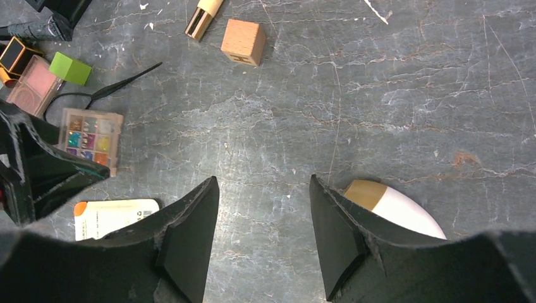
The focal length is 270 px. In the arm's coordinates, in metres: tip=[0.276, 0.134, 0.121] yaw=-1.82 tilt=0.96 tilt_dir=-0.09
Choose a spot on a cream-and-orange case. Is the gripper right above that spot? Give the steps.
Cream-and-orange case: at (103, 217)
Spot straight below the gripper: (291, 176)
Error right in the image ≈ -0.211 m
Error up in the image ≈ -0.046 m
Image right, in the arm's axes = (cos(yaw), sin(yaw)) = (cos(-1.82), sin(-1.82)) = (-0.247, -0.969)
Image up, in the arm's axes = (-sin(yaw), cos(yaw)) = (0.969, -0.247)
Move = error right × image right + error up × image up = -0.211 × (-0.247, -0.969) + (-0.046) × (0.969, -0.247) = (0.008, 0.216) m
New position = tip + move = (0.276, 0.134) + (0.008, 0.216) = (0.284, 0.350) m
Length of the move = √(0.008² + 0.216²) = 0.216 m
Lined up (within 0.02 m)? 0.216 ≥ 0.02, so no
